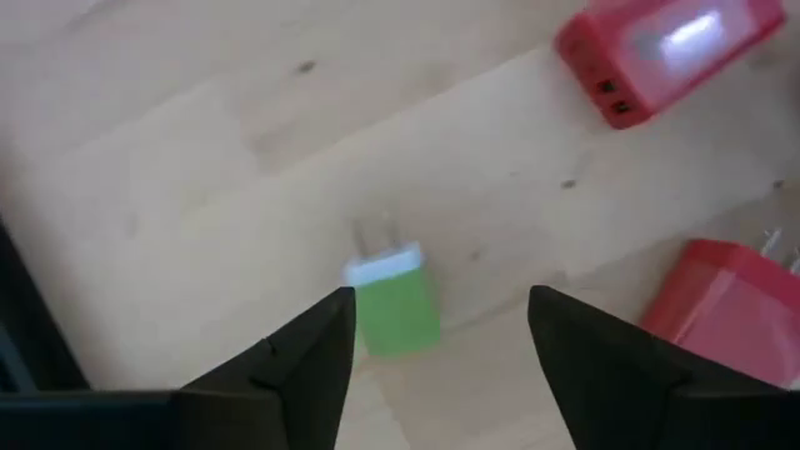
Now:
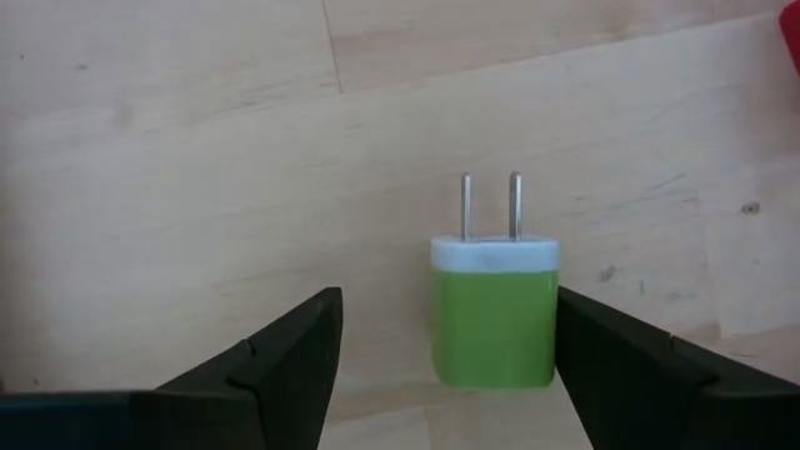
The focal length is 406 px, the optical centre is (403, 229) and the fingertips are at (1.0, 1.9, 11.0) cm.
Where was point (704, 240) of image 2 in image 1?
[540, 214]
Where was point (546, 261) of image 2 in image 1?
[411, 264]
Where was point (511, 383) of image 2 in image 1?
[416, 342]
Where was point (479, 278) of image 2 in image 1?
[375, 284]
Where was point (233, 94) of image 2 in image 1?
[195, 194]
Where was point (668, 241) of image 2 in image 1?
[513, 221]
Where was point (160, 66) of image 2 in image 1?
[144, 186]
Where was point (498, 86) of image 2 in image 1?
[367, 146]
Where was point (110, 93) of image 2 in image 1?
[118, 211]
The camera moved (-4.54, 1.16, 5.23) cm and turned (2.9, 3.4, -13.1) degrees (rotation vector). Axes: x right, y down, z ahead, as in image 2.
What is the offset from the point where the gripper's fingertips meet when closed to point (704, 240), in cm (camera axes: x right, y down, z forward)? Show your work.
In image 1: (540, 214)
Lens distortion: small
Without the rotation = (540, 214) rotated by (-2.9, -3.4, 13.1) degrees = (512, 263)
Shift in x = 512 − 704 = -192 px
Pixels from centre = 512 − 403 = 109 px
Depth = (focal length × move right − pixels from centre × move ahead) / shift = (406 × (-4.54) − 109 × 5.23) / (-192) = (-1843.24 − 570.07) / (-192) = -2413.31 / (-192) = 12.6 cm
Right of the camera ≈ 9.5 cm
Down from the camera ≈ 0.4 cm
From the fingertips = (right, down, depth) − fingertips = (9.5, 0.4, 12.6) − (1.0, 1.9, 11.0) = (8.5, -1.5, 1.6) cm
Would closing now pinch that exact spot? no
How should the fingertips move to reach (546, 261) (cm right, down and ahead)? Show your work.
In image 1: (411, 264)
Lens distortion: small
Without the rotation = (411, 264) rotated by (-2.9, -3.4, 13.1) degrees = (377, 283)
Shift in x = 377 − 546 = -169 px
Pixels from centre = 377 − 403 = -26 px
Depth = (focal length × move right − pixels from centre × move ahead) / shift = (406 × (-4.54) − (-26) × 5.23) / (-169) = (-1843.24 − (-135.98)) / (-169) = -1707.26 / (-169) = 10.1 cm
Right of the camera = (x − centre x) × depth / focal length = (546 − 403) × 10.1 / 406 = 3.6 cm
Down from the camera = (y − centre y) × depth / focal length = (261 − 229) × 10.1 / 406 = 0.8 cm
From the fingertips = (right, down, depth) − fingertips = (3.6, 0.8, 10.1) − (1.0, 1.9, 11.0) = (2.6, -1.1, -0.9) cm
Would closing now pinch that exact spot? maybe
